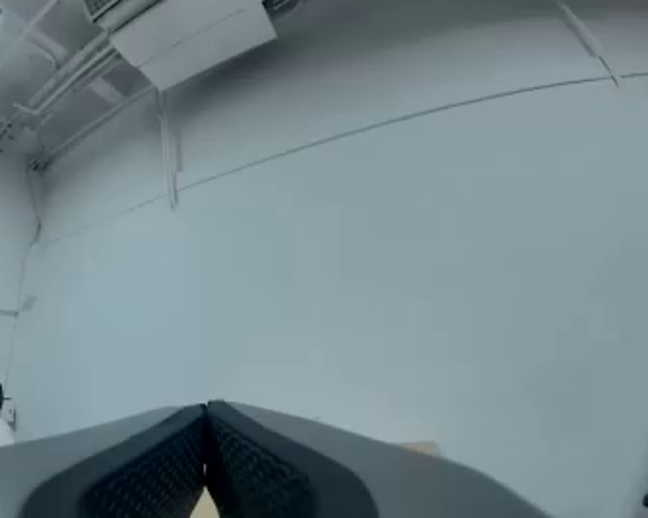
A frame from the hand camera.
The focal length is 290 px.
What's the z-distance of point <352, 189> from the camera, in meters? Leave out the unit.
1.32
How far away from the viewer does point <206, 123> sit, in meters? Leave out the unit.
1.58
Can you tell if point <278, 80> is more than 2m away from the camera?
no
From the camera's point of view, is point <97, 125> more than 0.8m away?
yes
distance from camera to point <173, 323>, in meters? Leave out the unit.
1.31
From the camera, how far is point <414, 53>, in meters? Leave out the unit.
1.43
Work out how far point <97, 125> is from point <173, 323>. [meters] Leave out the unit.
1.73
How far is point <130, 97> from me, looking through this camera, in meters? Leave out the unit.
1.59
